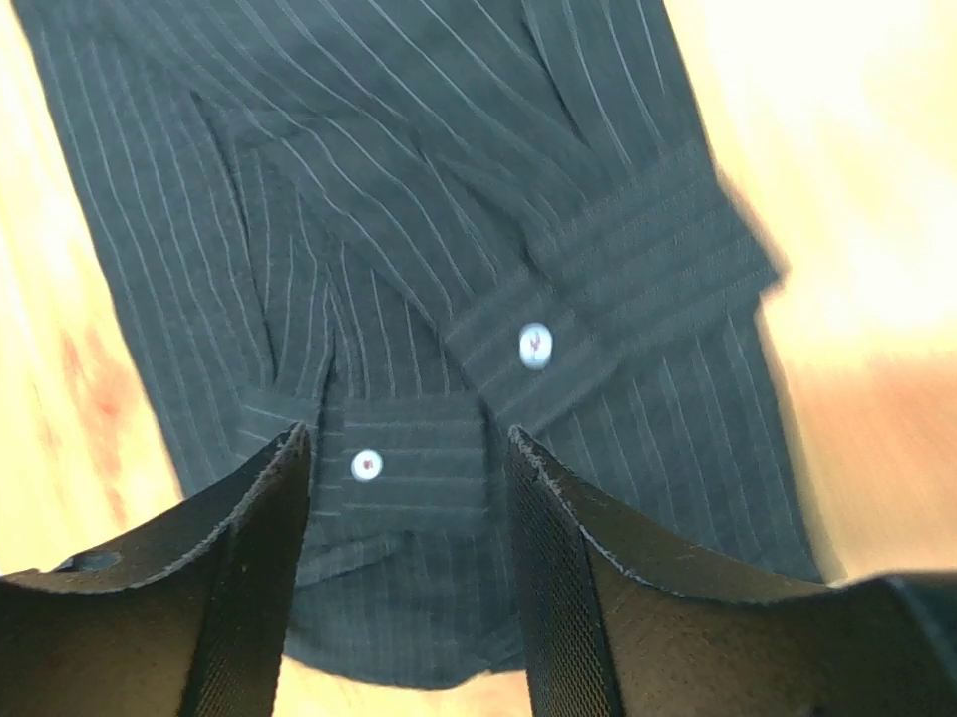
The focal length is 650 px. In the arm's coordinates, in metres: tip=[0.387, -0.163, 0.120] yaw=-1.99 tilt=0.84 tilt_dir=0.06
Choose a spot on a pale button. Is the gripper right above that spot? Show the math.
Pale button: at (368, 464)
Going straight down, the gripper lands at: (538, 377)
Error right in the image ~ -0.066 m
Error up in the image ~ -0.040 m
Image right, in the arm's axes = (cos(yaw), sin(yaw)) = (cos(-1.99), sin(-1.99)) = (-0.407, -0.913)
Image up, in the arm's axes = (-sin(yaw), cos(yaw)) = (0.913, -0.407)
Move = error right * image right + error up * image up = -0.066 * (-0.407, -0.913) + (-0.040) * (0.913, -0.407) = (-0.010, 0.077) m
New position = tip + move = (0.387, -0.163) + (-0.010, 0.077) = (0.377, -0.086) m
Length of the move = sqrt((-0.010)**2 + 0.077**2) = 0.078 m
Lined up (within 0.02 m)? 0.078 >= 0.02, so no
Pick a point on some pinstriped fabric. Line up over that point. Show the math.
Pinstriped fabric: at (395, 177)
Going straight down, the gripper lands at: (538, 377)
Error right in the image ~ -0.061 m
Error up in the image ~ 0.075 m
Image right, in the arm's axes = (cos(yaw), sin(yaw)) = (cos(-1.99), sin(-1.99)) = (-0.407, -0.913)
Image up, in the arm's axes = (-sin(yaw), cos(yaw)) = (0.913, -0.407)
Move = error right * image right + error up * image up = -0.061 * (-0.407, -0.913) + 0.075 * (0.913, -0.407) = (0.093, 0.025) m
New position = tip + move = (0.387, -0.163) + (0.093, 0.025) = (0.480, -0.138) m
Length of the move = sqrt(0.093**2 + 0.025**2) = 0.096 m
Lined up to begin with (within 0.02 m)? 0.096 >= 0.02, so no
